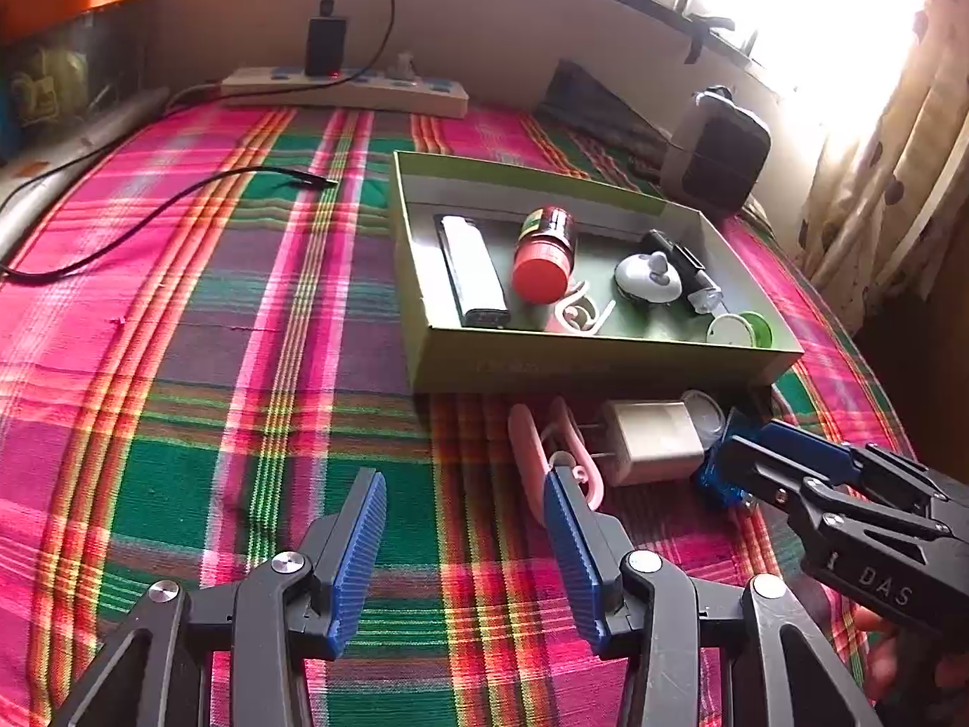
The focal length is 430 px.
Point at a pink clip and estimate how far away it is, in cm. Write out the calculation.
Position in the image: (534, 465)
Edges: (518, 468), (586, 447)
Apparent size = sqrt((586 - 518)^2 + (468 - 447)^2) = 71 px
True size ≈ 2.5 cm
Depth = focal length * true size / apparent size = 430 * 2.5 / 71 = 15.1 cm
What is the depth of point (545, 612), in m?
0.12
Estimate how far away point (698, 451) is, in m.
0.15
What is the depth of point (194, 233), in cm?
19.6
